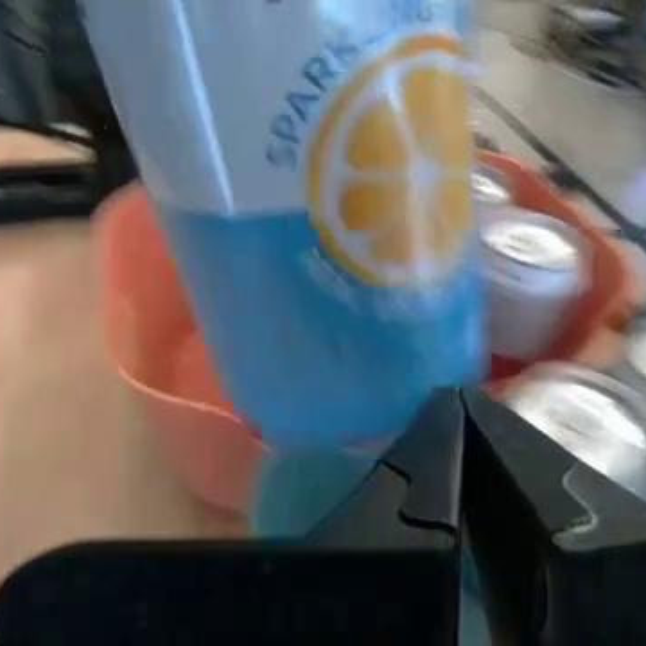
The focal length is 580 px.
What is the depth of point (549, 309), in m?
0.331
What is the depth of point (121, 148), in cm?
49.7
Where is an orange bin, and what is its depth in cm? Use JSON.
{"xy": [157, 349], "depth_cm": 37.7}
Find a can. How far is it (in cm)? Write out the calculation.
Pixel: (535, 248)
Edges: (532, 212), (543, 354)
Size in pixels = √((543 − 532)² + (354 − 212)²) = 142 px
Physical size ≈ 8.6 cm
Distance = focal length × physical size / size in pixels = 580 × 8.6 / 142 = 35.1 cm
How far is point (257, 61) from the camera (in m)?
0.101
